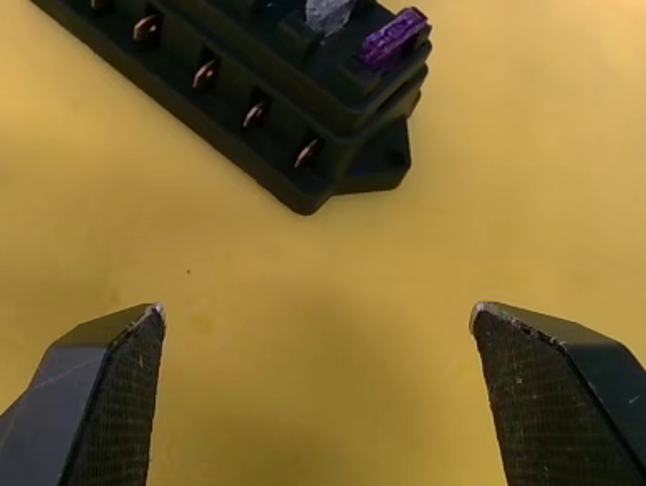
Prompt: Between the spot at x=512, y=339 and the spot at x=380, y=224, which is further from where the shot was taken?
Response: The spot at x=380, y=224

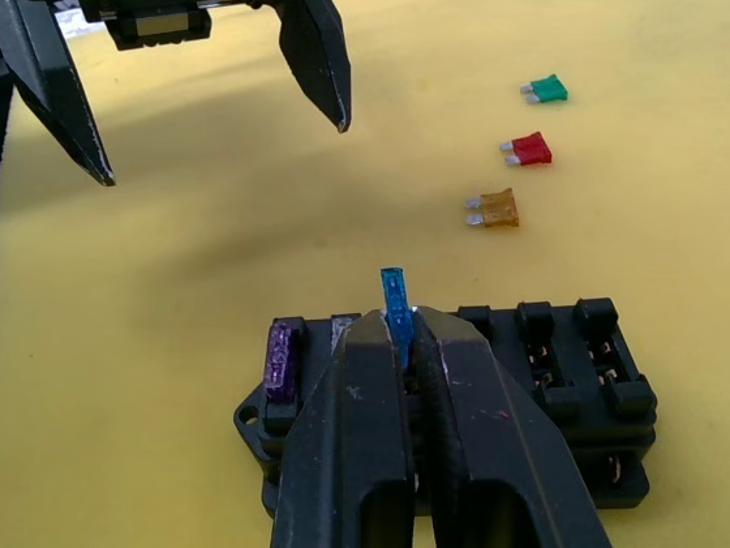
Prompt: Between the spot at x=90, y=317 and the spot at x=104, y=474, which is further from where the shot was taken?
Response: The spot at x=90, y=317

